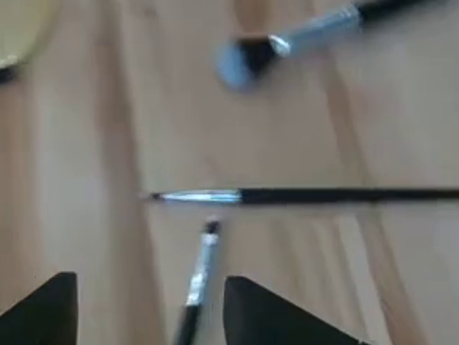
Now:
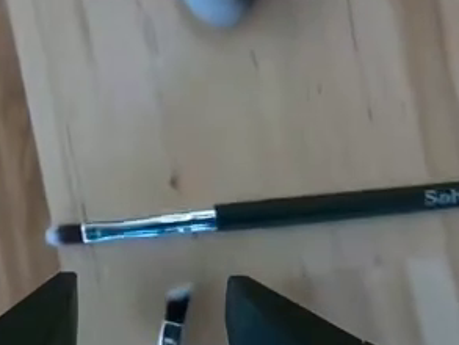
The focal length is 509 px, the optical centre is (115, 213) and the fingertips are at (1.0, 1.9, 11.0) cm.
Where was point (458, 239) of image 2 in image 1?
[364, 218]
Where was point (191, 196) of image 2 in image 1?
[223, 181]
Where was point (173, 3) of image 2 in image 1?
[214, 77]
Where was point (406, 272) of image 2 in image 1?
[339, 233]
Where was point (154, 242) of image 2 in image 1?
[201, 203]
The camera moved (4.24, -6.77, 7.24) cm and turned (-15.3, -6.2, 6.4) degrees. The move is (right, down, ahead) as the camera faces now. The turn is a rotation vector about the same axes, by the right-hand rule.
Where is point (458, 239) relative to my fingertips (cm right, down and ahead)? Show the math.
In image 1: (364, 218)
Lens distortion: small
Without the rotation = (364, 218) rotated by (15.3, 6.2, -6.4) degrees = (440, 40)
Parallax in y = 40 - 239 = -199 px
Pixels from centre = 40 - 213 = -173 px
Depth = (focal length * move down - pixels from centre * move ahead) / parallax = (509 * (-6.77) - (-173) * 7.24) / (-199) = (-3445.93 - (-1252.52)) / (-199) = -2193.41 / (-199) = 11.0 cm
Right of the camera = (x - centre x) * depth / focal length = (458 - 115) * 11.0 / 509 = 7.4 cm
Down from the camera = (y - centre y) * depth / focal length = (239 - 213) * 11.0 / 509 = 0.6 cm
Offset = (right, down, depth) - fingertips = (7.4, 0.6, 11.0) - (1.0, 1.9, 11.0) = (6.4, -1.3, 0.0) cm
If I closed now, would that point be between the fingertips? no
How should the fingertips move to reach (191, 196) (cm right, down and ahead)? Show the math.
In image 1: (223, 181)
Lens distortion: small
Without the rotation = (223, 181) rotated by (15.3, 6.2, -6.4) degrees = (278, 19)
Parallax in y = 19 - 196 = -177 px
Pixels from centre = 19 - 213 = -194 px
Depth = (focal length * move down - pixels from centre * move ahead) / parallax = (509 * (-6.77) - (-194) * 7.24) / (-177) = (-3445.93 - (-1404.56)) / (-177) = -2041.37 / (-177) = 11.5 cm
Right of the camera = (x - centre x) * depth / focal length = (191 - 115) * 11.5 / 509 = 1.7 cm
Down from the camera = (y - centre y) * depth / focal length = (196 - 213) * 11.5 / 509 = -0.4 cm
Offset = (right, down, depth) - fingertips = (1.7, -0.4, 11.5) - (1.0, 1.9, 11.0) = (0.7, -2.3, 0.5) cm
If I closed now, would that point be between the fingertips? no
